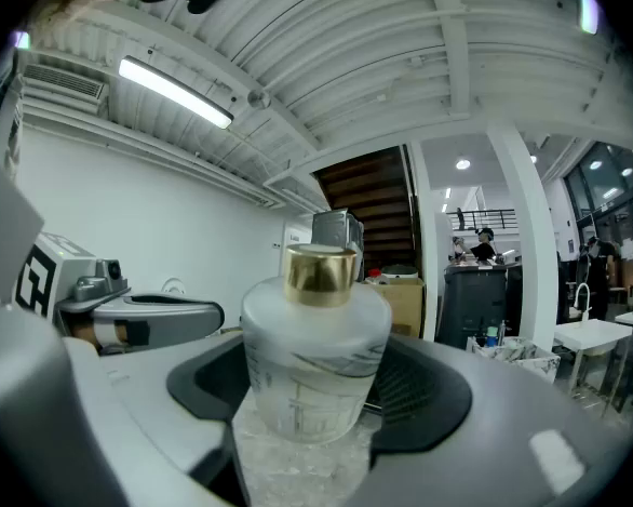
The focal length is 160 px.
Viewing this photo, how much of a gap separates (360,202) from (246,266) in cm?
228.2

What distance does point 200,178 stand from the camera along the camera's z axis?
6.548 ft

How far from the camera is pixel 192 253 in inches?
82.41

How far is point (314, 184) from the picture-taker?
8.185 feet

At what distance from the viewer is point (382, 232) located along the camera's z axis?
9.336ft

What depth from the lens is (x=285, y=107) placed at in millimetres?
1371

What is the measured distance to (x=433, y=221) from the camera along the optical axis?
1.250m

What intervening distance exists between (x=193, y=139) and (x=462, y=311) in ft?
11.990

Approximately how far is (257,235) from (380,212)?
2288 millimetres

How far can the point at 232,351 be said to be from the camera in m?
0.062

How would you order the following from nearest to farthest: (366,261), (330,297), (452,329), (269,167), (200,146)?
(330,297) < (452,329) < (200,146) < (269,167) < (366,261)

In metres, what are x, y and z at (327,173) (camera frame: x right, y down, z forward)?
(0.170, -1.195, 2.287)

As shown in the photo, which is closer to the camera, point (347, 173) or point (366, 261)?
point (347, 173)

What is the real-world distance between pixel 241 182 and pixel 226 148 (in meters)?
0.550

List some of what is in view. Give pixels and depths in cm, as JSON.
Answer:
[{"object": "bottle", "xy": [314, 355], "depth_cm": 5.0}]

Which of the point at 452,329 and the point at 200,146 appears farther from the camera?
the point at 200,146

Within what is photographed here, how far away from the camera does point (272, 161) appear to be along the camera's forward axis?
217.3 centimetres

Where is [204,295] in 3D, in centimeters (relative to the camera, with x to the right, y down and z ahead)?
(-175.9, 66.3, 222.2)
